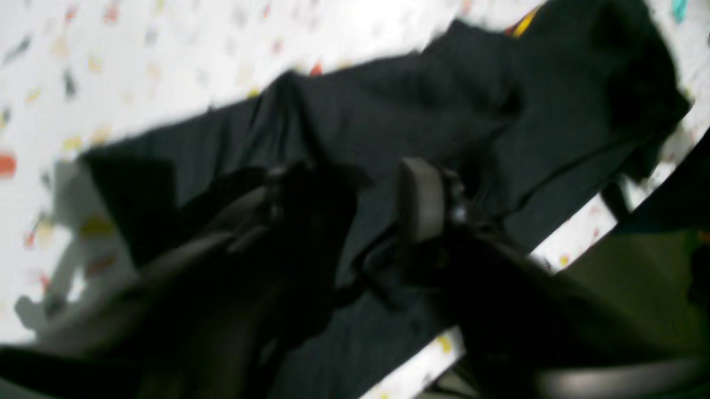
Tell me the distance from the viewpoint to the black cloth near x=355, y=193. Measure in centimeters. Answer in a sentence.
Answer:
The distance from the camera to the black cloth near x=355, y=193 is 16.1 centimeters.
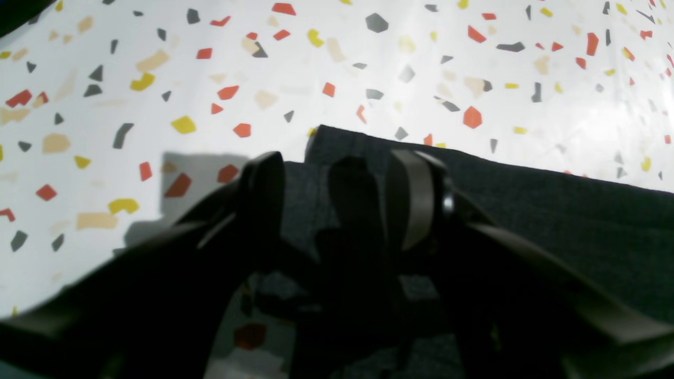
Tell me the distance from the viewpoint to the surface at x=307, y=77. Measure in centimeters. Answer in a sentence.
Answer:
The distance from the camera to the surface at x=307, y=77 is 16.8 centimeters.
